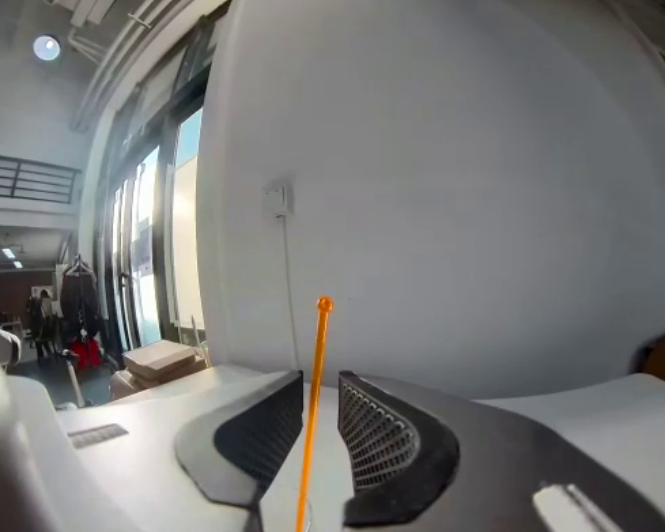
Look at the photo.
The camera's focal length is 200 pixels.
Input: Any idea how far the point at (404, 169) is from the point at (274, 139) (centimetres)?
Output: about 42.1 centimetres
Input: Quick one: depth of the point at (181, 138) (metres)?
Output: about 1.291 metres
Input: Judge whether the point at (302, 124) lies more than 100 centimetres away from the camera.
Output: nope
